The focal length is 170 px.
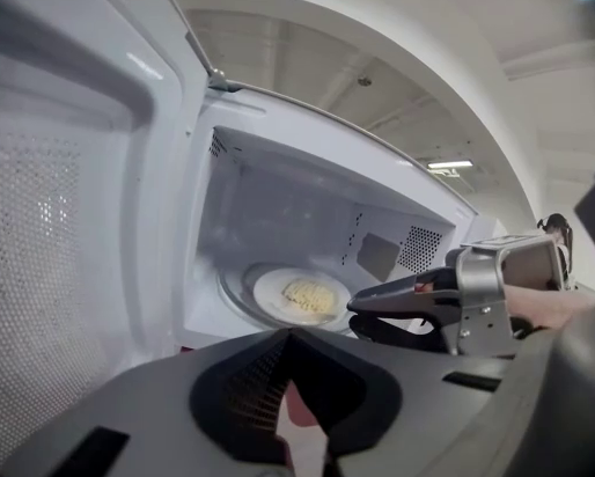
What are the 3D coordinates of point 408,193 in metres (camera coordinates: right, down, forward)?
(0.103, -0.041, 0.148)

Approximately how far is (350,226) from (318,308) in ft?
0.860

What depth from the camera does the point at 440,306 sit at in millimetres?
107

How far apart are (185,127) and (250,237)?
31.3 centimetres

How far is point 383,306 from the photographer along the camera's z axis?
0.456 ft

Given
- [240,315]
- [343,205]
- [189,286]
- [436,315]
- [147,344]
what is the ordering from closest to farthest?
[147,344], [436,315], [189,286], [240,315], [343,205]

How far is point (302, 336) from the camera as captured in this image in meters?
0.092

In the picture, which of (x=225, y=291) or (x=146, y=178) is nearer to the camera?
(x=146, y=178)

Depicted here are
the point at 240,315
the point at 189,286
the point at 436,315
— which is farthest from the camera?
the point at 240,315

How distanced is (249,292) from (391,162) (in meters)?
0.213

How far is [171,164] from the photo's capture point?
0.078 meters

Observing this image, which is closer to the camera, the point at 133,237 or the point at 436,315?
the point at 133,237

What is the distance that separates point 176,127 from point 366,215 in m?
0.374

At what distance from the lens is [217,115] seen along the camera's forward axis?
0.097 metres

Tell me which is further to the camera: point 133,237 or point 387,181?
point 387,181

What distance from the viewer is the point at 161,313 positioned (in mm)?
99

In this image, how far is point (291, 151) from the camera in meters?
0.124

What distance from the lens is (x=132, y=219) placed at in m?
0.062

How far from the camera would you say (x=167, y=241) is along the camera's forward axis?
9.4 cm

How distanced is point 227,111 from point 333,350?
0.509 feet

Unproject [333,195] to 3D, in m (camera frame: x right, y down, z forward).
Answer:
(0.085, -0.101, 0.399)

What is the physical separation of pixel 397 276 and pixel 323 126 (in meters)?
0.243

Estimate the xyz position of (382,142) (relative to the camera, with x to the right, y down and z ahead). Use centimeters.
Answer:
(7.1, -7.8, 12.8)
